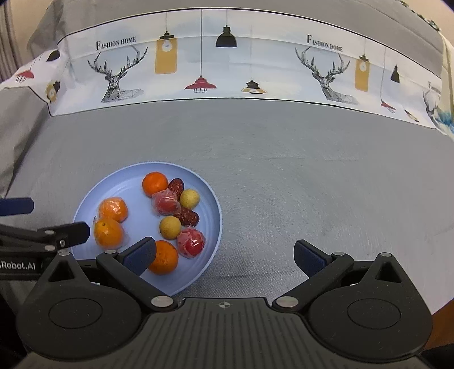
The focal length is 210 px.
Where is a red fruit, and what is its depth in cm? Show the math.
Position in the image: (191, 240)
Edge pixels: (178, 235), (202, 249)
Size in the image = sqrt((202 - 178)^2 + (249 - 235)^2) = 28 px
Physical size: about 3.1 cm
Distance = focal length * physical size / size in the image = 210 * 3.1 / 28 = 23.2 cm
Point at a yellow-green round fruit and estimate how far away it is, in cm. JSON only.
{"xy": [169, 226], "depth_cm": 23.6}
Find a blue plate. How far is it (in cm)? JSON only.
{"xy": [123, 183], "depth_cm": 29.1}
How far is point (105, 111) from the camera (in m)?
0.438
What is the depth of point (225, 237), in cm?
25.6
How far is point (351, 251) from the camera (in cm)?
24.0
